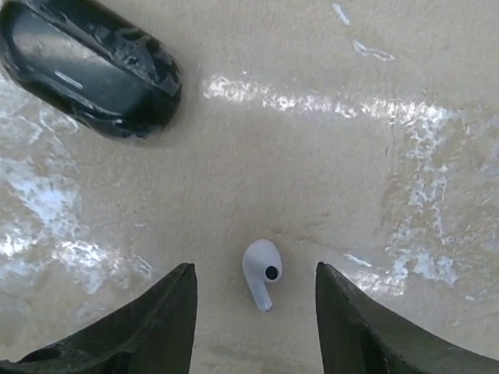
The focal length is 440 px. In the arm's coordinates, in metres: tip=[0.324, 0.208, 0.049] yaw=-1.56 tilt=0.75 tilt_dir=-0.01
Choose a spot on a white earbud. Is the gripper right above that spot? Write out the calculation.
White earbud: at (262, 264)
Where the gripper would land: (254, 253)
Error right in the picture ≈ 0.004 m
Error up in the picture ≈ -0.004 m
Picture right, in the arm's axes = (cos(yaw), sin(yaw)) = (cos(-1.56), sin(-1.56)) = (0.011, -1.000)
Picture up, in the arm's axes = (-sin(yaw), cos(yaw)) = (1.000, 0.011)
Move = error right × picture right + error up × picture up = 0.004 × (0.011, -1.000) + (-0.004) × (1.000, 0.011) = (-0.004, -0.004) m
Goal = tip + move = (0.324, 0.208) + (-0.004, -0.004) = (0.320, 0.204) m
Distance to move = √((-0.004)² + (-0.004)²) = 0.006 m
Lined up (within 0.02 m)? 0.006 < 0.02, so yes
